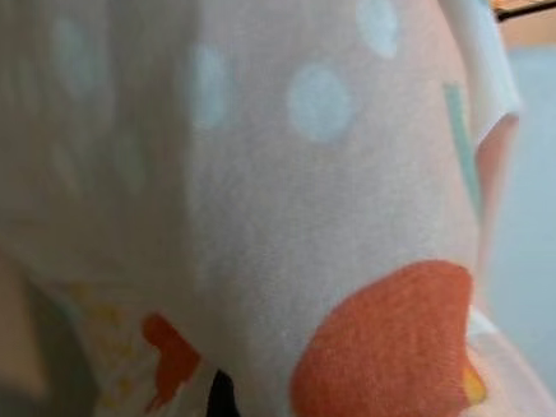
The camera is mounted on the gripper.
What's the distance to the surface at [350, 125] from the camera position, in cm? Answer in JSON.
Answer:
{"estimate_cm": 6.2}
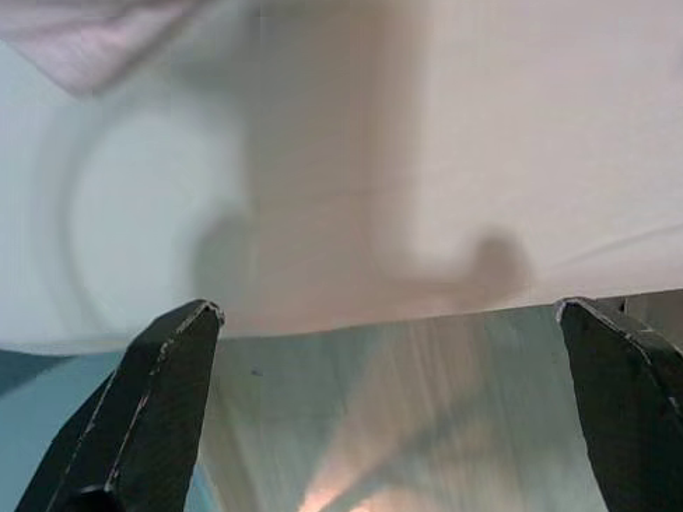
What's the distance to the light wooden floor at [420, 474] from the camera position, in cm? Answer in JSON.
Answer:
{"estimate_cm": 72.9}
